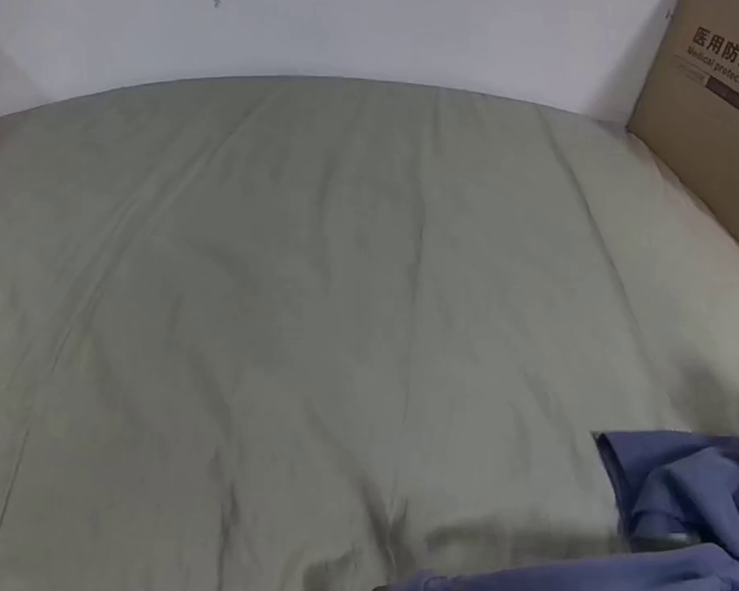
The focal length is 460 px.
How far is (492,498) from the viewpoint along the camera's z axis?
255 mm

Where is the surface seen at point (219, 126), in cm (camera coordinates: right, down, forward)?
(-21.3, -24.5, 61.9)

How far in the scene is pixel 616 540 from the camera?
0.773ft

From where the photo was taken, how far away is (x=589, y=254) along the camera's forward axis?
474 mm

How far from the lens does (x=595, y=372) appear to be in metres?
0.342

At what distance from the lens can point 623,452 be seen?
11.05 inches

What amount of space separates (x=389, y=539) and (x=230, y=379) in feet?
0.495

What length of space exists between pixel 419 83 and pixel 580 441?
797mm

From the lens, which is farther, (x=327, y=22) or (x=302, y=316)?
(x=327, y=22)

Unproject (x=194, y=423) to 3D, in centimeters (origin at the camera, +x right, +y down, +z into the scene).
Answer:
(-11.4, 7.7, 27.6)

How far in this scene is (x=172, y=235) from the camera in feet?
1.375

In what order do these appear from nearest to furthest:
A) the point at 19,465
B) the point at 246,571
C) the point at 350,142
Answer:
the point at 246,571 < the point at 19,465 < the point at 350,142

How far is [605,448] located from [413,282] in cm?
20.8

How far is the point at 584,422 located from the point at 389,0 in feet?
2.650

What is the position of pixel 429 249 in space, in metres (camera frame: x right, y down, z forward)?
(0.056, -0.044, 0.435)

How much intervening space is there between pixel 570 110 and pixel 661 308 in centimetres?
68.9

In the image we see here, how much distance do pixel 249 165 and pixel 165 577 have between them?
1.463 feet

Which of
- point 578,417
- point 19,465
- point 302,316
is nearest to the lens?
point 19,465

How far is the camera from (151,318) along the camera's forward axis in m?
0.339

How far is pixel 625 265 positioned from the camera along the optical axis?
18.61 inches

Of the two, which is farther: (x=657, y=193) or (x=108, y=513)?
(x=657, y=193)

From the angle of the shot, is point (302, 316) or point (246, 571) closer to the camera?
point (246, 571)

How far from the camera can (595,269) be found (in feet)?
1.483
